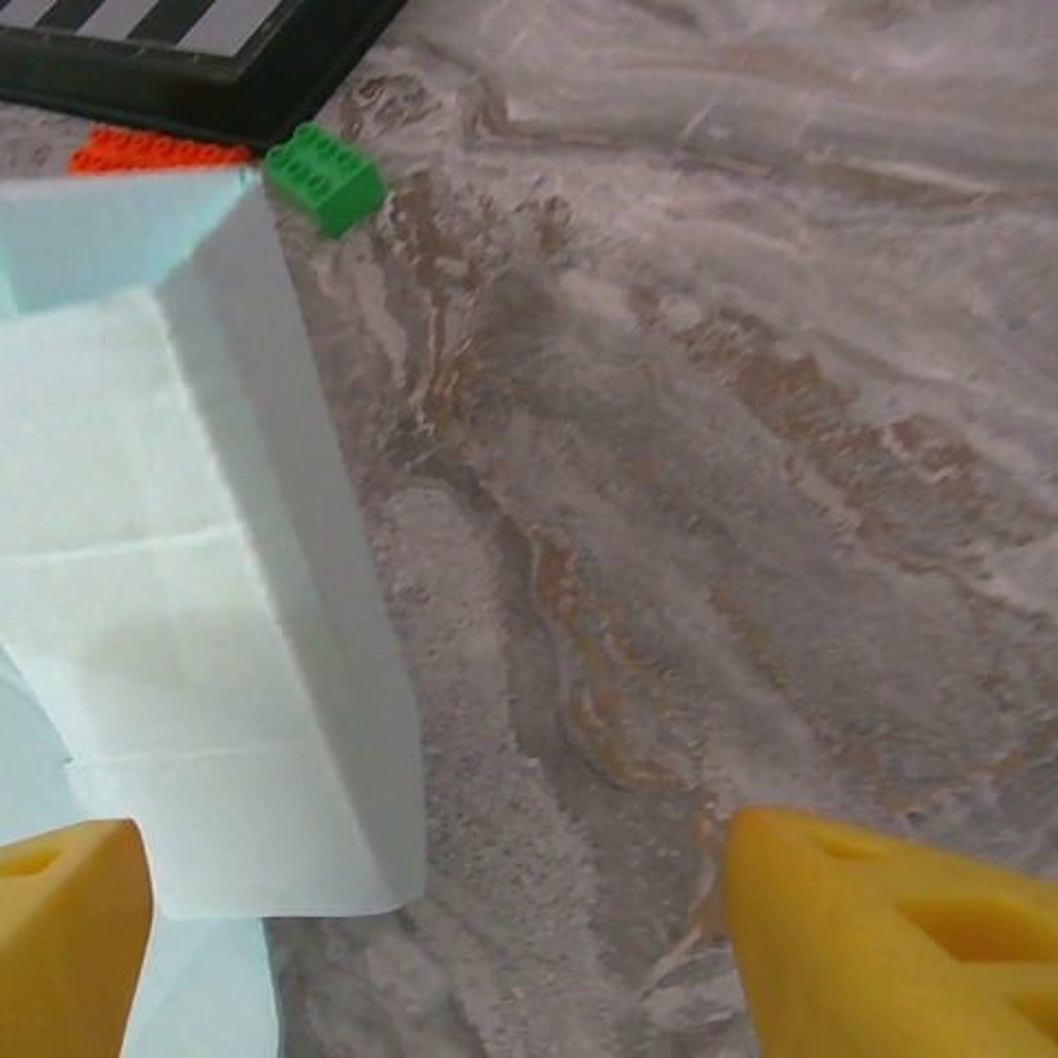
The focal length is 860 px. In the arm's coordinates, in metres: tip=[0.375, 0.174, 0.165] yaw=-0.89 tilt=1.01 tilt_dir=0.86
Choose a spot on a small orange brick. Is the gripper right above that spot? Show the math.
Small orange brick: at (155, 150)
Where the gripper would land: (604, 960)
Gap right in the picture ≈ -0.163 m
Gap up in the picture ≈ 0.347 m
Picture right, in the arm's axes = (cos(yaw), sin(yaw)) = (cos(-0.89), sin(-0.89)) = (0.629, -0.777)
Picture up, in the arm's axes = (-sin(yaw), cos(yaw)) = (0.777, 0.629)
Move = gap right × picture right + gap up × picture up = -0.163 × (0.629, -0.777) + 0.347 × (0.777, 0.629) = (0.167, 0.345) m
Target = tip + move = (0.375, 0.174) + (0.167, 0.345) = (0.542, 0.519) m
Distance to move = √(0.167² + 0.345²) = 0.383 m
Lined up (within 0.02 m)? 0.383 ≥ 0.02, so no
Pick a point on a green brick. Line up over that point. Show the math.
Green brick: at (325, 179)
Where the gripper would land: (604, 960)
Gap right in the picture ≈ -0.075 m
Gap up in the picture ≈ 0.291 m
Picture right, in the arm's axes = (cos(yaw), sin(yaw)) = (cos(-0.89), sin(-0.89)) = (0.629, -0.777)
Picture up, in the arm's axes = (-sin(yaw), cos(yaw)) = (0.777, 0.629)
Move = gap right × picture right + gap up × picture up = -0.075 × (0.629, -0.777) + 0.291 × (0.777, 0.629) = (0.179, 0.241) m
Target = tip + move = (0.375, 0.174) + (0.179, 0.241) = (0.554, 0.415) m
Distance to move = √(0.179² + 0.241²) = 0.300 m
Already lined up (within 0.02 m)? 0.300 ≥ 0.02, so no
